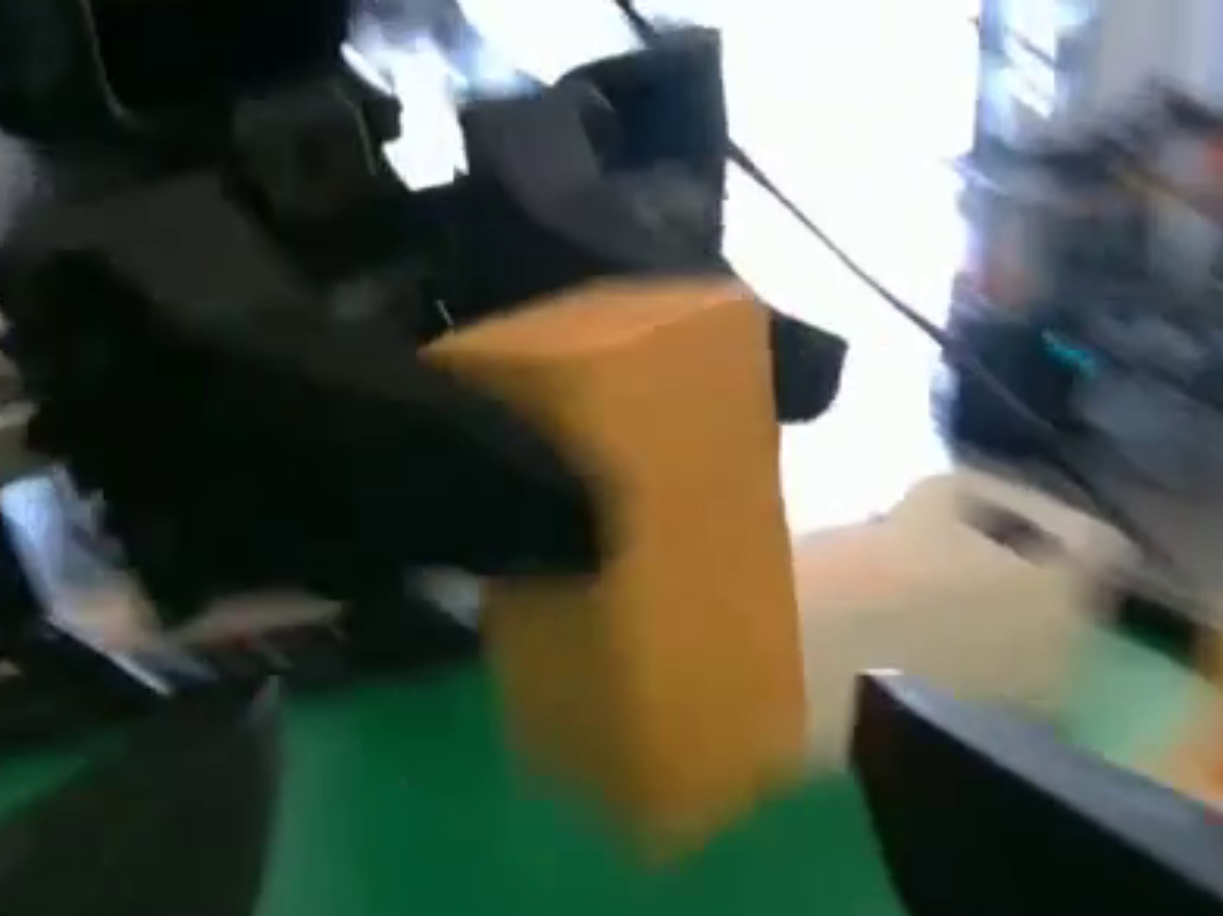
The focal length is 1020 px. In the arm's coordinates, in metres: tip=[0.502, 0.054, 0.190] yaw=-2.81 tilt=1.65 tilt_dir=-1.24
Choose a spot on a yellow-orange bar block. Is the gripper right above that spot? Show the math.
Yellow-orange bar block: pixel (645, 654)
Spot straight below the gripper: (596, 725)
Gap right in the picture ≈ 0.007 m
Gap up in the picture ≈ 0.001 m
Picture right, in the arm's axes = (cos(yaw), sin(yaw)) = (cos(-2.81), sin(-2.81)) = (-0.946, -0.326)
Picture up, in the arm's axes = (-sin(yaw), cos(yaw)) = (0.326, -0.946)
Move = gap right × picture right + gap up × picture up = 0.007 × (-0.946, -0.326) + 0.001 × (0.326, -0.946) = (-0.006, -0.003) m
Goal = tip + move = (0.502, 0.054) + (-0.006, -0.003) = (0.496, 0.051) m
Length of the move = √((-0.006)² + (-0.003)²) = 0.007 m
Lined up (within 0.02 m)? 0.007 < 0.02, so yes
